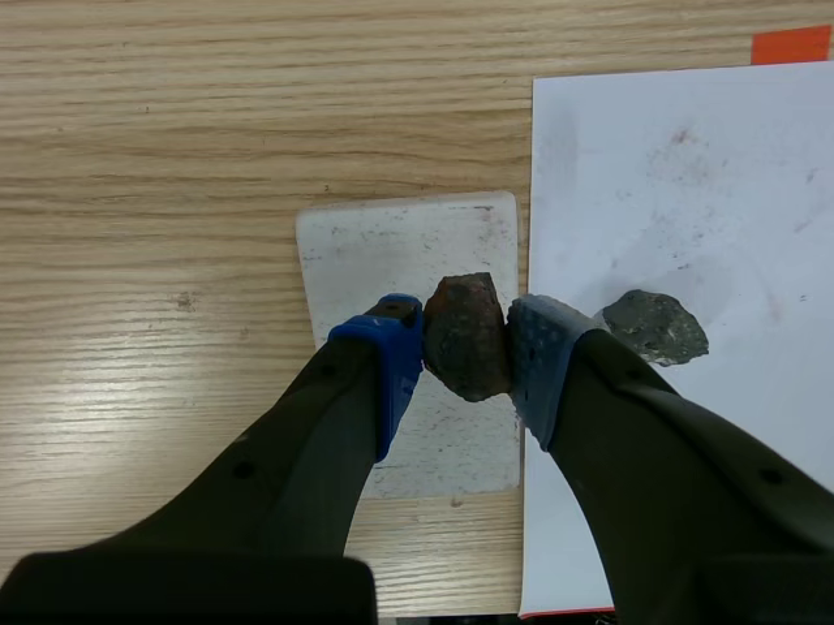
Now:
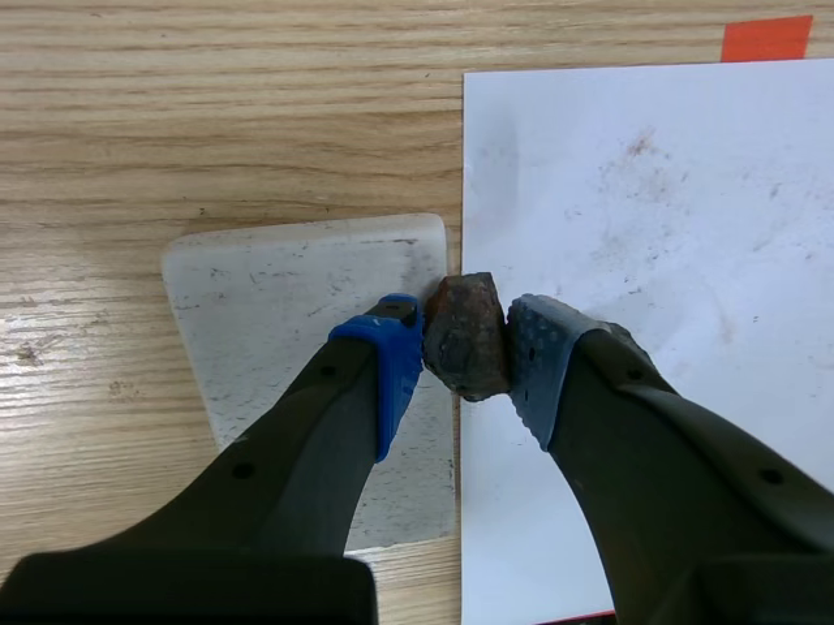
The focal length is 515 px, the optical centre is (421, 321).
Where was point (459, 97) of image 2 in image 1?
[529, 97]
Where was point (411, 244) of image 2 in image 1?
[488, 210]
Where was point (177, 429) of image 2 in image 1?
[288, 374]
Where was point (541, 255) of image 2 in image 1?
[598, 231]
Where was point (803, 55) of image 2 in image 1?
[825, 57]
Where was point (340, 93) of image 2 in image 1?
[437, 96]
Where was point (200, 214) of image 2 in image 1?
[324, 190]
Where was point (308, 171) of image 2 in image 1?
[409, 157]
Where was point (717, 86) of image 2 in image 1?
[749, 85]
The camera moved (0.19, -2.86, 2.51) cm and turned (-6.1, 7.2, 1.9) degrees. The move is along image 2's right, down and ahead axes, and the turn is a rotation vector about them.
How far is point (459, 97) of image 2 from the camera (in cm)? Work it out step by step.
Match in image 1: (529, 97)
Lens distortion: small
Without the rotation = (529, 97) rotated by (6.1, -7.2, -1.9) degrees = (458, 31)
Shift in y = 31 - 97 = -66 px
Pixels from centre = 31 - 321 = -290 px
Depth = (focal length * move down - pixels from centre * move ahead) / shift = (515 * (-2.86) - (-290) * 2.51) / (-66) = (-1472.9 - (-727.9)) / (-66) = -745 / (-66) = 11.3 cm
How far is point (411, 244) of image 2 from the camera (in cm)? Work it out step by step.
Match in image 1: (488, 210)
Lens distortion: small
Without the rotation = (488, 210) rotated by (6.1, -7.2, -1.9) degrees = (419, 151)
Shift in y = 151 - 244 = -93 px
Pixels from centre = 151 - 321 = -170 px
Depth = (focal length * move down - pixels from centre * move ahead) / shift = (515 * (-2.86) - (-170) * 2.51) / (-93) = (-1472.9 - (-426.7)) / (-93) = -1046.2 / (-93) = 11.2 cm
